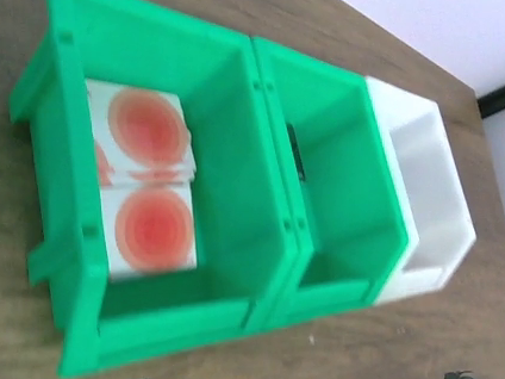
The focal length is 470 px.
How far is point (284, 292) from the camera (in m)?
0.283
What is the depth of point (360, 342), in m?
0.408
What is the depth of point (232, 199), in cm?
28.5
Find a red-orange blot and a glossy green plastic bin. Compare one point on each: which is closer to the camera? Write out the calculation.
Red-orange blot: at (153, 225), depth ≈ 28.0 cm
Glossy green plastic bin: at (110, 36), depth ≈ 24.7 cm
Compare the depths: 24.7 < 28.0
Closer to the camera: glossy green plastic bin
